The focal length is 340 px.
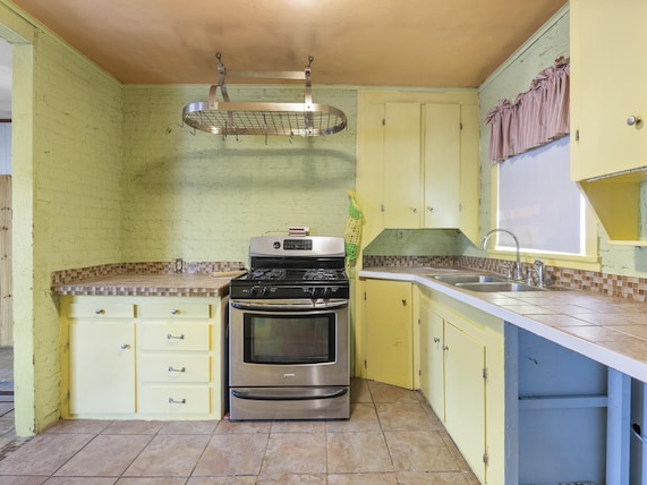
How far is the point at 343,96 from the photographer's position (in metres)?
2.91

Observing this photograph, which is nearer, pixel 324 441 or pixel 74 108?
pixel 324 441

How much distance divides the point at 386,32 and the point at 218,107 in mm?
1138

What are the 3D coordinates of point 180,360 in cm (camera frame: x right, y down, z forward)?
(-92, 77, 223)

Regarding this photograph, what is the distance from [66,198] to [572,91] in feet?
9.74

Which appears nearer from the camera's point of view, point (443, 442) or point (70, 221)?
point (443, 442)

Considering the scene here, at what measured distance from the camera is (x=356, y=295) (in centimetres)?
288

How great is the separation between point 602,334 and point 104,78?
346cm

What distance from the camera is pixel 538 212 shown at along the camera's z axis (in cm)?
218

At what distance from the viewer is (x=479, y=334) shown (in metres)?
1.59

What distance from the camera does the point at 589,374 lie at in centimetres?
145

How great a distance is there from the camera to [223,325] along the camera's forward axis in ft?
7.46

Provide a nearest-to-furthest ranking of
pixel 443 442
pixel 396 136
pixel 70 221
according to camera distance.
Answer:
pixel 443 442 → pixel 70 221 → pixel 396 136

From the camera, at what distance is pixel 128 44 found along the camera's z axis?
90.6 inches

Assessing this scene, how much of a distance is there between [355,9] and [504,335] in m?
1.84

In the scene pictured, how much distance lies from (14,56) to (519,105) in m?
3.16

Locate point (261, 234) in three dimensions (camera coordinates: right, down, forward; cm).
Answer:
(-54, -7, 296)

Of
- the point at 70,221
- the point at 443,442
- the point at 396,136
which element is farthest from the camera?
the point at 396,136

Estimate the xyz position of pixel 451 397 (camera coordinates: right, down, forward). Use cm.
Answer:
(73, 88, 192)

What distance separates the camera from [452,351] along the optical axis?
6.25 ft

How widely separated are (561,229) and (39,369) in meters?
3.24

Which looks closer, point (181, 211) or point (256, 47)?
point (256, 47)

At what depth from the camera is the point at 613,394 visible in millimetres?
1393
